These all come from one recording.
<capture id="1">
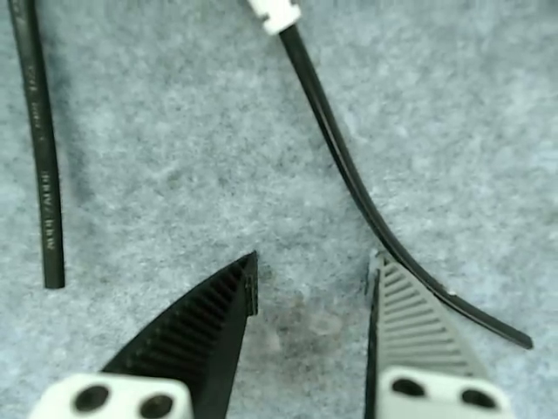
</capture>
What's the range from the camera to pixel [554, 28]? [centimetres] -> 9.2
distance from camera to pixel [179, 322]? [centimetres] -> 9.4
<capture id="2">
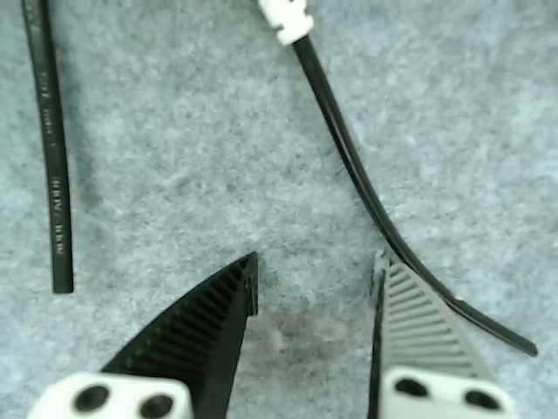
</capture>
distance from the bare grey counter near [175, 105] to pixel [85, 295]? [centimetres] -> 7.2
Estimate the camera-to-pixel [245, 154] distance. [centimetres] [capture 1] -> 10.7
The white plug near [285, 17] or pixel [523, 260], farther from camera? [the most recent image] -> pixel [523, 260]
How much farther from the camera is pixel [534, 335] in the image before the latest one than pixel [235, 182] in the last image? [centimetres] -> 2.3
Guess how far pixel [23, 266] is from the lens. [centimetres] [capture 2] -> 12.6
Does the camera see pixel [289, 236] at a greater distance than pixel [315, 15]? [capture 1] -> yes
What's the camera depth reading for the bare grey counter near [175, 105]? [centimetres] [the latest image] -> 10.3
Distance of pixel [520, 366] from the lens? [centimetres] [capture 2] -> 14.0
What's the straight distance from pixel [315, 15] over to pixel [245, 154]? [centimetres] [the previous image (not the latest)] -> 3.8
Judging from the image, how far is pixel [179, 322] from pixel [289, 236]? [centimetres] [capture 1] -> 4.1
